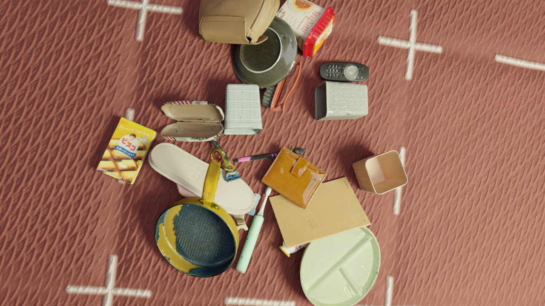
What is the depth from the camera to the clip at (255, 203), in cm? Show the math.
Edges: (258, 193), (250, 215)
Actual size across the view ≈ 5.8 cm
Size in pixels = √((258 - 250)² + (215 - 193)²) = 23 px
Focal length ≈ 390 px
Distance from the camera = focal length · actual size / size in pixels = 390 · 5.8 / 23 = 98.3 cm
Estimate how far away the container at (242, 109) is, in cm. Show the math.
Edges: (242, 84), (242, 134)
Actual size across the view ≈ 12.4 cm
Size in pixels = 134 - 84 = 50 px
Distance from the camera = focal length · actual size / size in pixels = 390 · 12.4 / 50 = 96.7 cm
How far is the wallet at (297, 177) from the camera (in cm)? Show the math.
Edges: (272, 163), (316, 191)
Actual size across the view ≈ 12.8 cm
Size in pixels = √((316 - 272)² + (191 - 163)²) = 52 px
Distance from the camera = focal length · actual size / size in pixels = 390 · 12.8 / 52 = 96.0 cm
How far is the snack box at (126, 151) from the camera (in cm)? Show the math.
Edges: (139, 124), (114, 178)
Actual size across the view ≈ 14.2 cm
Size in pixels = √((139 - 114)² + (178 - 124)²) = 60 px
Distance from the camera = focal length · actual size / size in pixels = 390 · 14.2 / 60 = 92.3 cm
